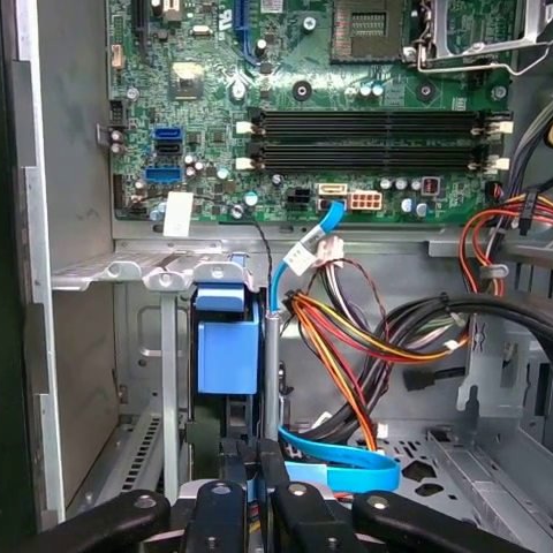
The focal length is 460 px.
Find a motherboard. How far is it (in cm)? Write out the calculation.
Position in the image: (275, 110)
Endpoints: (111, 111), (506, 111)
Span in the image = 506 - 111 = 395 px
Physical span ≈ 24.0 cm
Distance from the camera = focal length · physical span / span in the image = 460 · 24.0 / 395 = 27.9 cm
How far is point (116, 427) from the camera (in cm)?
31.3
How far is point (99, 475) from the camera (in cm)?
25.0
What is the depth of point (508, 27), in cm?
27.0
